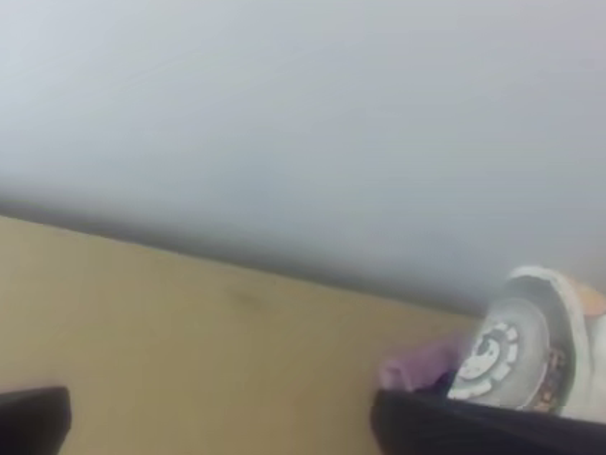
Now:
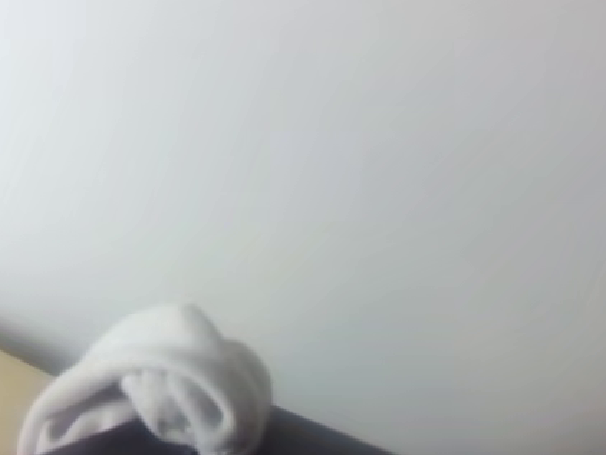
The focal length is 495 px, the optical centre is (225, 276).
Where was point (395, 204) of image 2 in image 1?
out of view
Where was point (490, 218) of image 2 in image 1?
out of view
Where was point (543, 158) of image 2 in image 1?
out of view
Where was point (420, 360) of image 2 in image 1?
[233, 88]
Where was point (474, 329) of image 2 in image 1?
[296, 42]
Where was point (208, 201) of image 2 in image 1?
out of view
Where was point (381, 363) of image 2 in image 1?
[186, 96]
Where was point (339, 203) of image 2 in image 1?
out of view
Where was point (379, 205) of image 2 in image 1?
out of view
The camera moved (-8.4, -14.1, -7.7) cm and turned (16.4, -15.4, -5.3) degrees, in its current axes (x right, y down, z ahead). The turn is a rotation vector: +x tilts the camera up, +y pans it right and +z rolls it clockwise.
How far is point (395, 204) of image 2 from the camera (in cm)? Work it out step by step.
Same point in image 1: out of view, so can't triangulate
Estimated depth ≈ 48.1 cm
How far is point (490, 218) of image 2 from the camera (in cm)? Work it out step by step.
Same point in image 1: out of view, so can't triangulate
Estimated depth ≈ 44.6 cm
